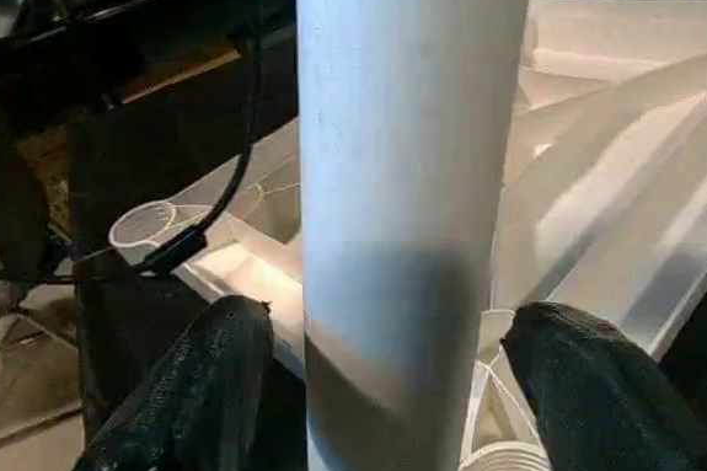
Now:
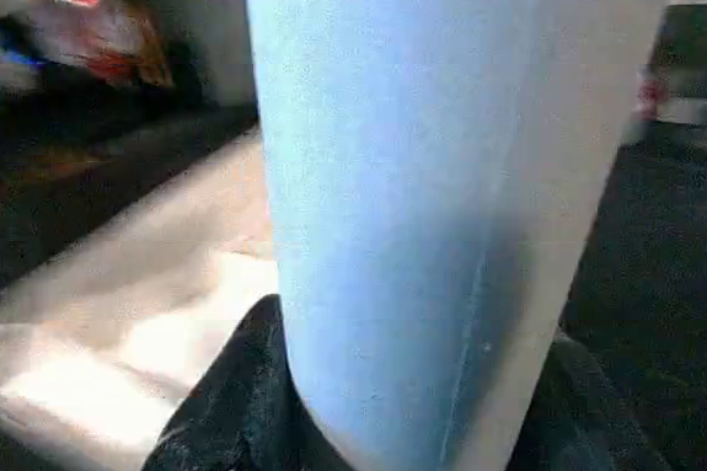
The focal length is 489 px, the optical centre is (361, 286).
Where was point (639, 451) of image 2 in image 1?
on the gripper
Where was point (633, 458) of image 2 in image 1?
on the gripper
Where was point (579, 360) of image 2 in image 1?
on the gripper
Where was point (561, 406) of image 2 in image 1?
on the gripper
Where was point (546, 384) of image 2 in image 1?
on the gripper
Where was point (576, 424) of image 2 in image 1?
on the gripper
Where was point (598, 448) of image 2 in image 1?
on the gripper
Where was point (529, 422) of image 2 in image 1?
on the gripper
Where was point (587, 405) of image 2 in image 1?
on the gripper
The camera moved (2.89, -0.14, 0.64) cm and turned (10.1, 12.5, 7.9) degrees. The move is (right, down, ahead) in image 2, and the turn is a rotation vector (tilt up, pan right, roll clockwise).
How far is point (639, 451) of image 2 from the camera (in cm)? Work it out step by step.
In image 1: it moves with the camera, so can't triangulate
Estimated depth ≈ 6.3 cm
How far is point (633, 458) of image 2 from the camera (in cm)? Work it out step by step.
In image 1: it moves with the camera, so can't triangulate
Estimated depth ≈ 6.2 cm
